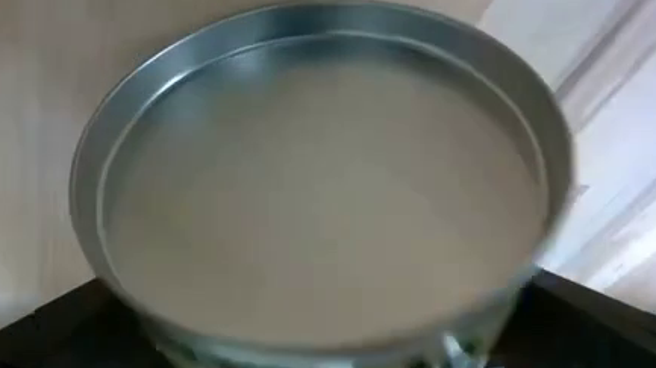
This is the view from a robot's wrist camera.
[request] Give the range difference of point 321,77 relative to point 650,327. Answer in cm.
[reply] Approx. 3.0 centimeters.
[request] how far away is point 149,140 from point 324,271
Answer in cm.
[reply] Approx. 4.4 centimeters.
[request] what is distance of point 324,271 to the camera
Answer in cm.
[reply] Approx. 7.7 centimeters.
[request] Is the gap between the camera and point 526,356 smaller than 20 centimeters? (Y/N)
[reply] Y.
